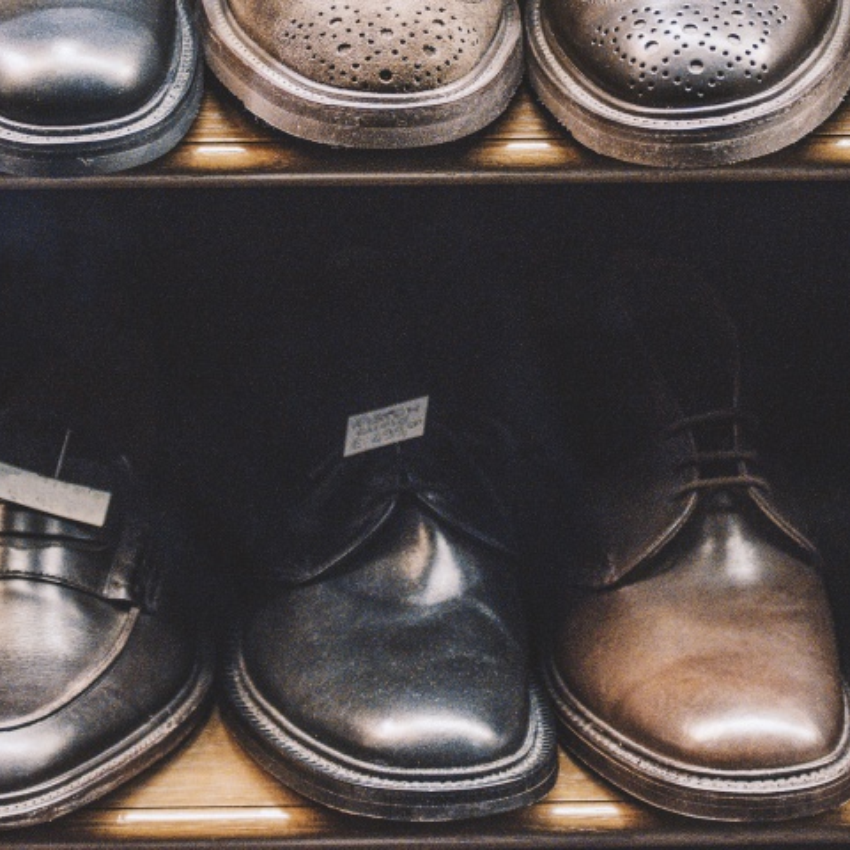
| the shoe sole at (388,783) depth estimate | 814 millimeters |
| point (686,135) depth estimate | 762 millimeters |
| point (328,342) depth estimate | 950 millimeters |
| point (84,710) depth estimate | 834 millimeters |
